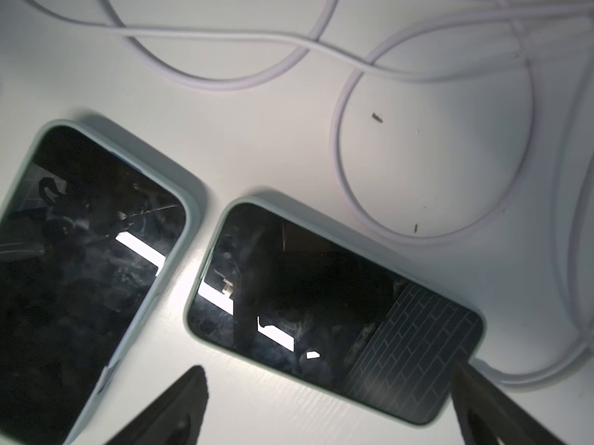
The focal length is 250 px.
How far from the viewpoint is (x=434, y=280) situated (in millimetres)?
132

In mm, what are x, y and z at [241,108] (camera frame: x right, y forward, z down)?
(-26, 128, -52)

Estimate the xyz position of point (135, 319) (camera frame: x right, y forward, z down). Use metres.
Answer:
(-0.080, 0.133, 0.046)

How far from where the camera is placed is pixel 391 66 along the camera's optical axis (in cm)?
12.2

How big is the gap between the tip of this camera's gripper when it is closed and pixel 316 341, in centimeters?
3.8

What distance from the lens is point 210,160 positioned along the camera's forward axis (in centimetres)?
13.1

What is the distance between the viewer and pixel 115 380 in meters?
0.145

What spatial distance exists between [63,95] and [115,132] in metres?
0.026

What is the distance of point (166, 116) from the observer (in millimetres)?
130

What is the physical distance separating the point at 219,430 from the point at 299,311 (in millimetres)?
84

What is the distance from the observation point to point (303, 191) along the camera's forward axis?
131mm

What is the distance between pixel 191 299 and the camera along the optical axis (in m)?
0.132

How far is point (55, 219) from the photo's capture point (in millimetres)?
130

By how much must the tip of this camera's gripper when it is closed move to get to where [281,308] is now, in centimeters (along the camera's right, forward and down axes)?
(-1.8, 3.7, -1.2)

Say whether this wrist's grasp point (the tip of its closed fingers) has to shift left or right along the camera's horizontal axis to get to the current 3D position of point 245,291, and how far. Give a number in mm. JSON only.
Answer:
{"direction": "left", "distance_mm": 36}

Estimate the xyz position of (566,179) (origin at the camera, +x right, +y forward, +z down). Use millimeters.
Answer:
(149, 123, -23)

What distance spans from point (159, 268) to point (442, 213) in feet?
0.486

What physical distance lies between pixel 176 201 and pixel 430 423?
0.177 meters

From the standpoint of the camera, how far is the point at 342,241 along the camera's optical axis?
0.414 ft

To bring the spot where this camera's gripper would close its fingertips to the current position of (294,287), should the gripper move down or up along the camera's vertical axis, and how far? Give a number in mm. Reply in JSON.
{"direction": "up", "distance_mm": 22}

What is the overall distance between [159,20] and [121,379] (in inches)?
6.73

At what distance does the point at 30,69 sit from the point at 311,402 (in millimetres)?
208
